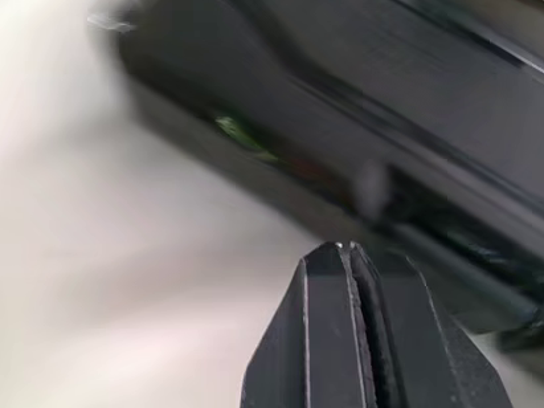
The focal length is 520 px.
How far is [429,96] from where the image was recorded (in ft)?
0.381

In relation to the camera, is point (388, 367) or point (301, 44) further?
point (301, 44)

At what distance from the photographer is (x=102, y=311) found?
134 millimetres

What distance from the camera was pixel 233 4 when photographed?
121 mm

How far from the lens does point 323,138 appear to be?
113 mm

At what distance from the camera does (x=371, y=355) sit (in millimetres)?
65

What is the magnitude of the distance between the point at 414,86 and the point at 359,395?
7.9cm

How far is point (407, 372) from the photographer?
0.196 ft

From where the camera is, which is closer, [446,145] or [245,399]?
[245,399]

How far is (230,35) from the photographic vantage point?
0.391ft

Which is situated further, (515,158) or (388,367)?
(515,158)

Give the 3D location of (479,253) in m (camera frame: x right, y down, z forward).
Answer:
(0.043, 0.010, 0.108)

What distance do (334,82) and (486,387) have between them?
0.242ft

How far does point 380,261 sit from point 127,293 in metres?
0.080

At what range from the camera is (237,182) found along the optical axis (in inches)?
5.57

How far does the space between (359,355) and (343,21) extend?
8.4cm

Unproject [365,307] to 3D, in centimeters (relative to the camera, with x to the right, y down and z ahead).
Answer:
(1.3, 1.4, 7.2)

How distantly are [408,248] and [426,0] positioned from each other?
60 mm

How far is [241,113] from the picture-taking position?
118 millimetres

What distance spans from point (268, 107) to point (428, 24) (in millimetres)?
44

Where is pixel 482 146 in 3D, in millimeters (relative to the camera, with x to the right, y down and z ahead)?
(45, -12, 112)
